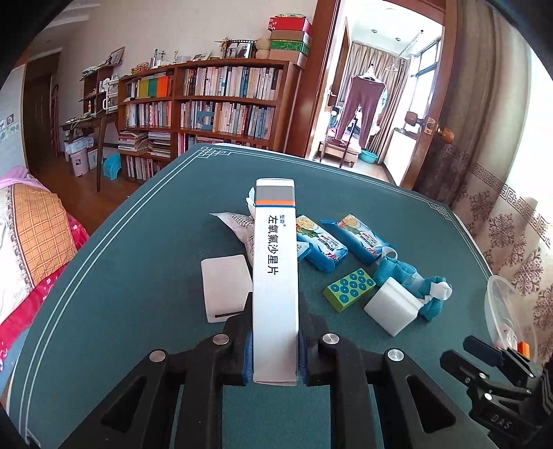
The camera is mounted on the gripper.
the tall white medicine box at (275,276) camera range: 10 cm
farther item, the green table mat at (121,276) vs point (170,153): point (170,153)
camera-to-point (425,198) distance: 51 cm
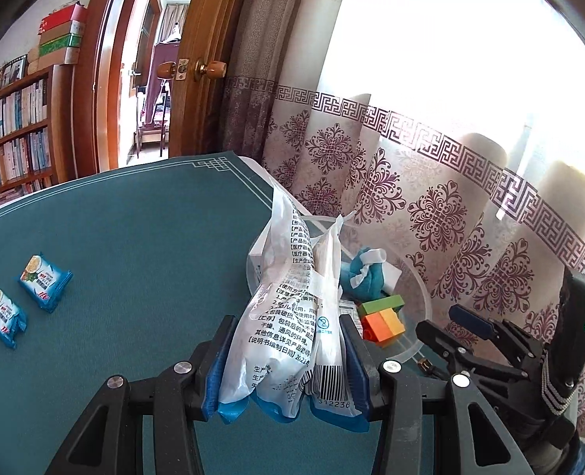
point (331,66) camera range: 48 cm
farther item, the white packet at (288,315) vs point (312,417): point (312,417)
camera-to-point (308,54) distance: 57 cm
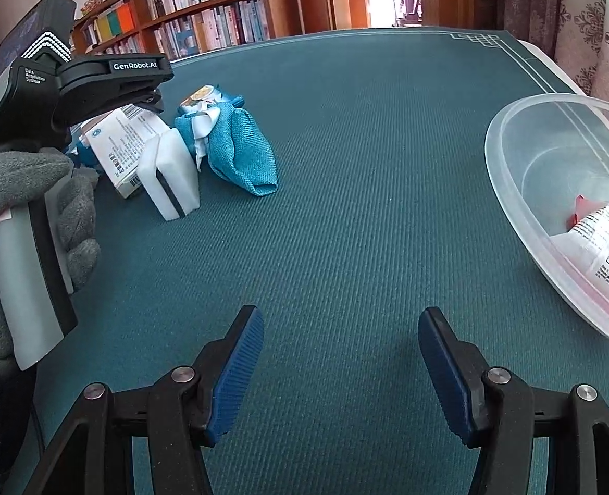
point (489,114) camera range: 22 cm
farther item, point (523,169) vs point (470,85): point (470,85)
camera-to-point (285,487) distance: 10 cm
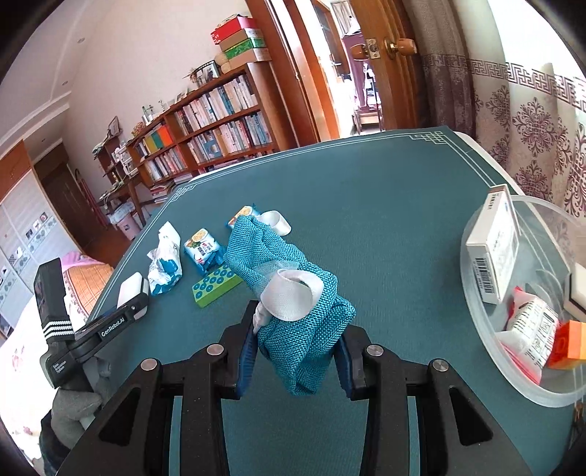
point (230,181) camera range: 49 cm
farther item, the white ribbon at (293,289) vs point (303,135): point (303,135)
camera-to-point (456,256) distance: 18 cm
